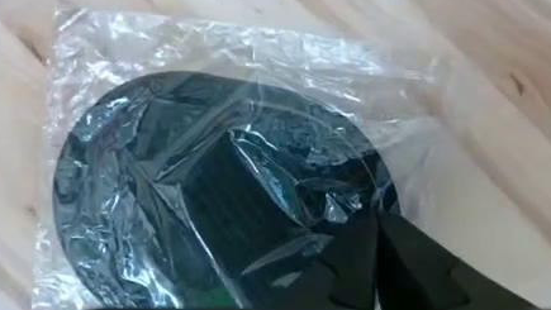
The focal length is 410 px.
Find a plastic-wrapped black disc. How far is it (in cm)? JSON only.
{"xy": [215, 172], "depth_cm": 11.1}
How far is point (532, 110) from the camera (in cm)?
10.5
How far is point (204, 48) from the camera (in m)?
0.111
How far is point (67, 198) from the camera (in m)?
0.118
